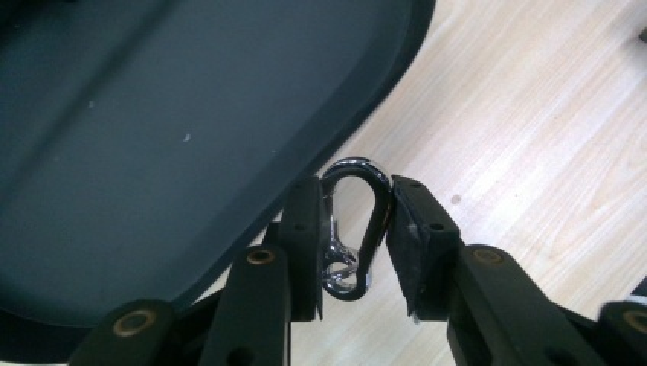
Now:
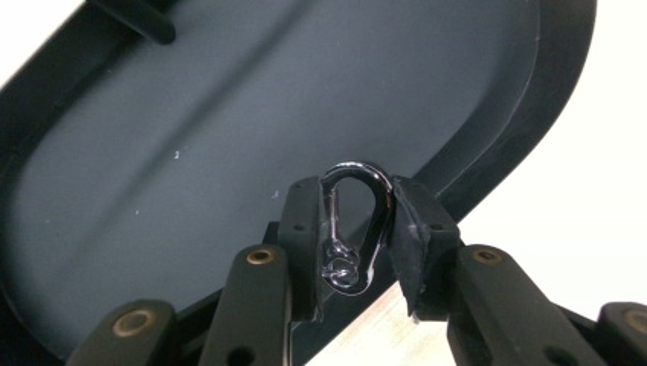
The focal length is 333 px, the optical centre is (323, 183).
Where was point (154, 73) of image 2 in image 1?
[63, 28]
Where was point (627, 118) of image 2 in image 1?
[493, 59]
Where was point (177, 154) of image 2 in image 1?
[92, 104]
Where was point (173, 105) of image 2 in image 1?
[83, 58]
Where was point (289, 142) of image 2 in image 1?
[195, 88]
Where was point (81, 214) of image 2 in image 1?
[2, 162]
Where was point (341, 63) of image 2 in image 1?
[236, 16]
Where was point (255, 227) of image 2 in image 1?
[171, 168]
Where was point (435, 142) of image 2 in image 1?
[327, 84]
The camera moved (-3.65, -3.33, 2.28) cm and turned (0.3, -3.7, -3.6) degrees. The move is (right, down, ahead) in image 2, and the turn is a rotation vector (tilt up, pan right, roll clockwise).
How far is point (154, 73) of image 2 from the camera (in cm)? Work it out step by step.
Match in image 1: (63, 28)
Lens distortion: small
Corrected for the turn = (63, 28) rotated by (-0.3, 3.7, 3.6) degrees = (106, 22)
Parallax in y = 22 - 73 = -51 px
Pixels from centre = 22 - 183 = -161 px
Depth = (focal length * move down - pixels from centre * move ahead) / parallax = (333 * (-3.33) - (-161) * 2.28) / (-51) = (-1108.89 - (-367.08)) / (-51) = -741.81 / (-51) = 14.5 cm
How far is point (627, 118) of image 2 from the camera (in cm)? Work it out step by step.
Match in image 1: (493, 59)
Lens distortion: small
Corrected for the turn = (493, 59) rotated by (-0.3, 3.7, 3.6) degrees = (529, 68)
Parallax in x = 529 - 627 = -98 px
Pixels from centre = 529 - 323 = 206 px
Depth = (focal length * move right - pixels from centre * move ahead) / parallax = (333 * (-3.65) - 206 * 2.28) / (-98) = (-1215.45 - 469.68) / (-98) = -1685.13 / (-98) = 17.2 cm
